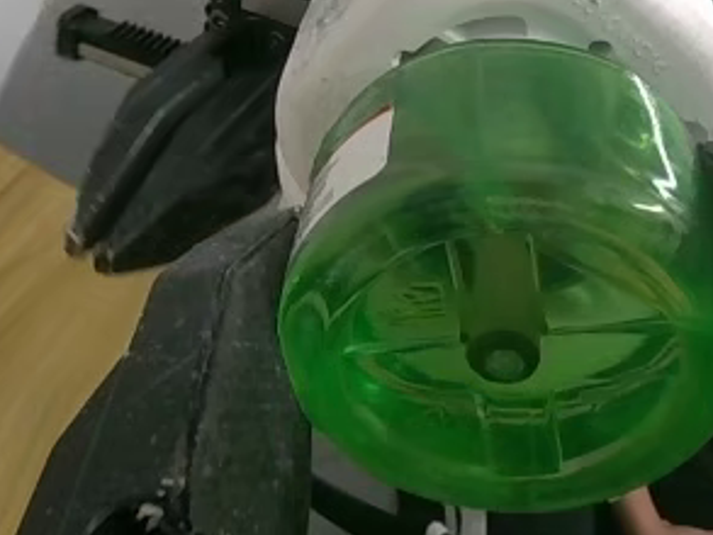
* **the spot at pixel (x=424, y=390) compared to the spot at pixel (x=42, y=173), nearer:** The spot at pixel (x=424, y=390).
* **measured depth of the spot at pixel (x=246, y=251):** 92 mm.
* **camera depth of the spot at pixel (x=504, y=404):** 93 mm.
